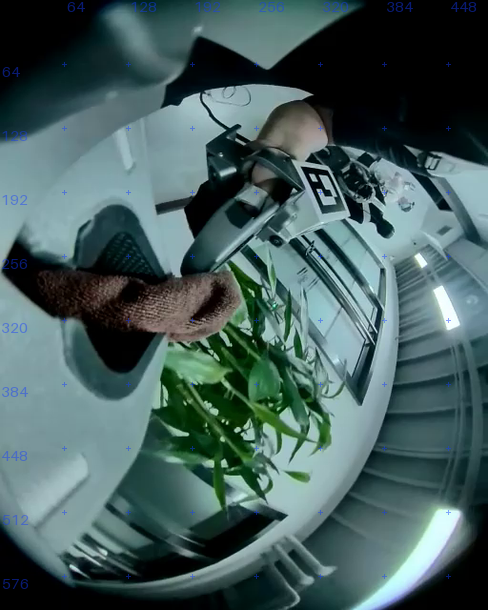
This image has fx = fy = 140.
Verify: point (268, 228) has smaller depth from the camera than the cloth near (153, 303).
no
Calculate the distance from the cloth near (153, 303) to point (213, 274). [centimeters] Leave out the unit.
4.7
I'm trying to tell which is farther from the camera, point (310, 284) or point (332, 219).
point (310, 284)
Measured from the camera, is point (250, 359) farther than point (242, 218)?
yes
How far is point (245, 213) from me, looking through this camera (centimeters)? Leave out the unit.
10.7
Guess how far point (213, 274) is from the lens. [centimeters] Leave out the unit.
10.0
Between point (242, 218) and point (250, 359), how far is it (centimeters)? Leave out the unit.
32.6
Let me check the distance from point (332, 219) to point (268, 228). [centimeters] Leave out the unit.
6.7
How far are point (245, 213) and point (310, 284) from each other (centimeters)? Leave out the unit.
148.5
